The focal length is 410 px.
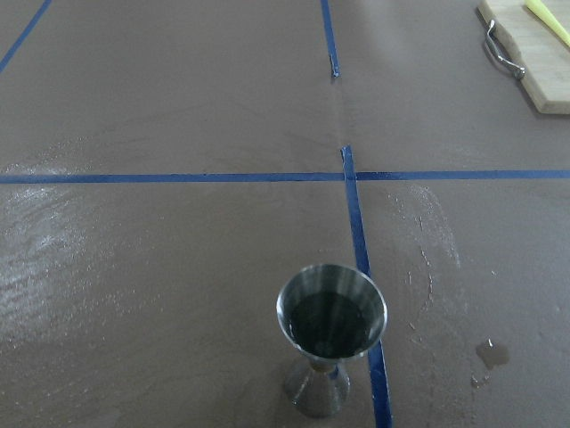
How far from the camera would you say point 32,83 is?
0.477 m

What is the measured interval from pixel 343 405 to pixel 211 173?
230mm

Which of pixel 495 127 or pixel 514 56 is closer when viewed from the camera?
pixel 495 127

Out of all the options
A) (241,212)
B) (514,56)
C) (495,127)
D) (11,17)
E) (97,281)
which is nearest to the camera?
(97,281)

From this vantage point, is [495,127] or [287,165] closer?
[287,165]

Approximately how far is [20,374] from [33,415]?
3.2 centimetres

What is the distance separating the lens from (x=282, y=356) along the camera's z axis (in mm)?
285

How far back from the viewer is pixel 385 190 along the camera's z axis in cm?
37.6

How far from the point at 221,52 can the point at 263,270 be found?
31.6 cm

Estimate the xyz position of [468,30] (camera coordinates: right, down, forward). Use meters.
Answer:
(0.240, -0.244, 0.543)

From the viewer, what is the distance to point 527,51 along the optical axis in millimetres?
483

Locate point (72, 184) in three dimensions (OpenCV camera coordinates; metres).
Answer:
(-0.196, -0.030, 0.382)

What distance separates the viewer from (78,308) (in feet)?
1.009

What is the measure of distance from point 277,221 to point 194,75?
23.5cm

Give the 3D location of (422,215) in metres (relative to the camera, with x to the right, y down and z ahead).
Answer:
(0.119, -0.001, 0.359)

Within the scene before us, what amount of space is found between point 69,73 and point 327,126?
1.030 feet

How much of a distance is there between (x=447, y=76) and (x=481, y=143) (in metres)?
0.113

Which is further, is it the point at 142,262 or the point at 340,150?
the point at 340,150

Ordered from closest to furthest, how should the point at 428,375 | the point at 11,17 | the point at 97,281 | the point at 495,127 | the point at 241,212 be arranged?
the point at 428,375 < the point at 97,281 < the point at 241,212 < the point at 495,127 < the point at 11,17

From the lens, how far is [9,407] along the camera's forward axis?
265 mm

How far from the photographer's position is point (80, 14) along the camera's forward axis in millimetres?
572

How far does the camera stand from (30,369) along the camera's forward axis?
28.0 centimetres

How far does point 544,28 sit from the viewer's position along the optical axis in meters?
0.512
